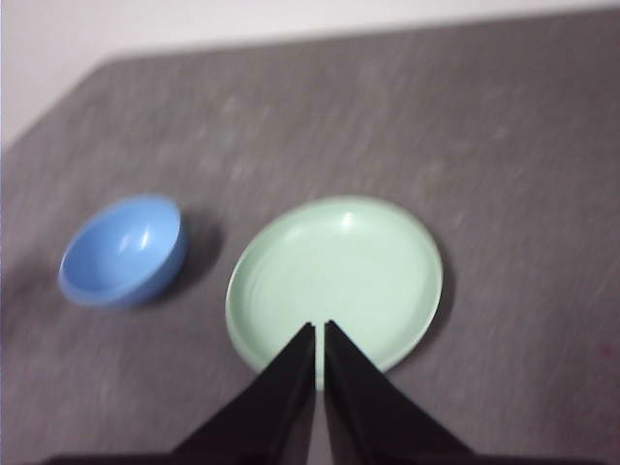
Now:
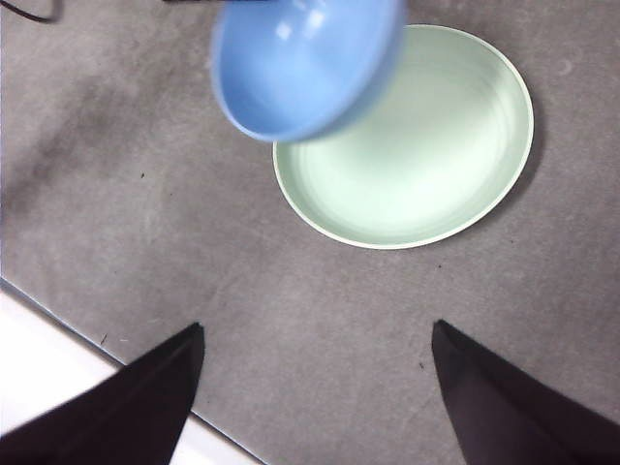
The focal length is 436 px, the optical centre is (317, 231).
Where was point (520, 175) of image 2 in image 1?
[441, 307]
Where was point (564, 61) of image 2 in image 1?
[454, 214]
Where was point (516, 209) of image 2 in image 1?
[444, 336]
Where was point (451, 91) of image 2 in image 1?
[372, 245]
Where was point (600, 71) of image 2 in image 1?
[483, 218]
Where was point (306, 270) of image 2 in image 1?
hidden
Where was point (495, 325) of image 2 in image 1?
hidden
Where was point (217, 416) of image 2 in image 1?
out of view
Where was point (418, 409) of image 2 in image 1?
out of view
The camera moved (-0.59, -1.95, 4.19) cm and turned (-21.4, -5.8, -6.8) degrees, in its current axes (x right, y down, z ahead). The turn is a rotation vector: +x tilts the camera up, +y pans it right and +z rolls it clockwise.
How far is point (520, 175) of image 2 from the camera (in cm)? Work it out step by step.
Same point in image 1: (441, 307)
Lens distortion: small
Corrected for the turn = (441, 307) rotated by (21.4, 5.8, 6.8) degrees = (490, 160)
Parallax in x = 490 - 520 = -30 px
Pixels from centre = 490 - 317 = 173 px
Depth = (focal length · move right - pixels from centre · move ahead) / parallax = (436 · (-0.59) - 173 · 4.19) / (-30) = (-257.24 - 724.87) / (-30) = -982.11 / (-30) = 32.7 cm
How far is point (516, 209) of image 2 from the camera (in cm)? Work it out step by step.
Same point in image 1: (444, 336)
Lens distortion: small
Corrected for the turn = (444, 336) rotated by (21.4, 5.8, 6.8) degrees = (486, 189)
Parallax in x = 486 - 516 = -30 px
Pixels from centre = 486 - 317 = 169 px
Depth = (focal length · move right - pixels from centre · move ahead) / parallax = (436 · (-0.59) - 169 · 4.19) / (-30) = (-257.24 - 708.11) / (-30) = -965.35 / (-30) = 32.2 cm
